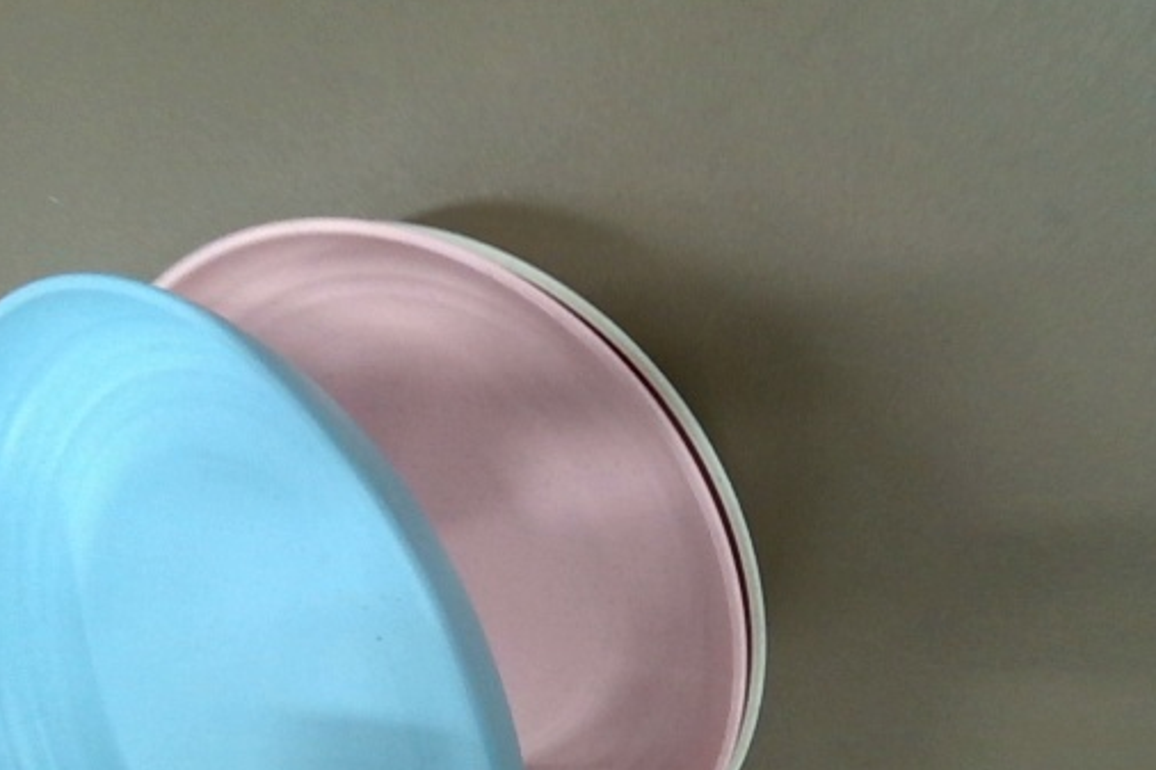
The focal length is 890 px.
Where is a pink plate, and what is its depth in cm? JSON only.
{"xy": [572, 490], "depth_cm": 22.3}
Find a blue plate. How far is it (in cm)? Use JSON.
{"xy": [213, 684], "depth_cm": 21.7}
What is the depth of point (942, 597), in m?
0.21
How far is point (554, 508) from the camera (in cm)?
22.6
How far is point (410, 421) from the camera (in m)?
0.24
